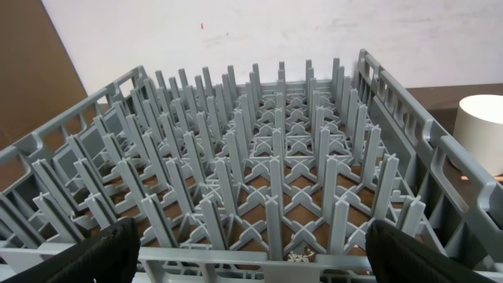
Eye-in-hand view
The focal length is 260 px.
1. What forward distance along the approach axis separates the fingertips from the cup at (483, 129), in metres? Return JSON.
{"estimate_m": 0.188}
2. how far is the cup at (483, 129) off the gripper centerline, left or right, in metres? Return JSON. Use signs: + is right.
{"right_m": 0.257}
